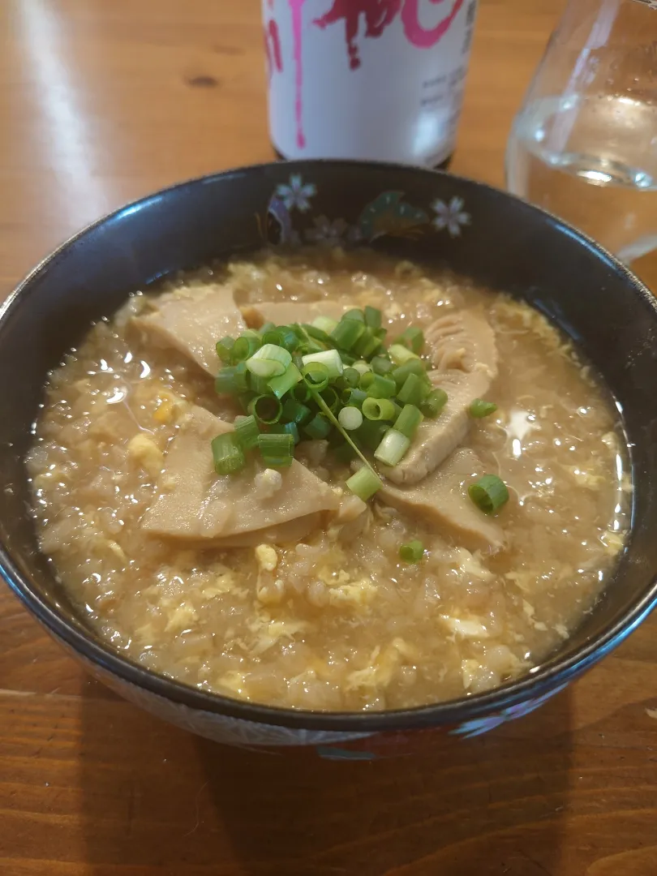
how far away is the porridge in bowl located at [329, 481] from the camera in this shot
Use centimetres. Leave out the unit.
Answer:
21.5
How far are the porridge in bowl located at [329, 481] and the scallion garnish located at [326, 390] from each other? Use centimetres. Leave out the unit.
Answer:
2.0
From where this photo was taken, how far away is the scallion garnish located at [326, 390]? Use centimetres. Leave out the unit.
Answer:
21.6
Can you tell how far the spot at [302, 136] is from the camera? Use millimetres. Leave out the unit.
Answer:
283
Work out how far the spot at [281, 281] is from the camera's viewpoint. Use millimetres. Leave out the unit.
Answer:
266
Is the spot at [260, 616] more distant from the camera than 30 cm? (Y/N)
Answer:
N
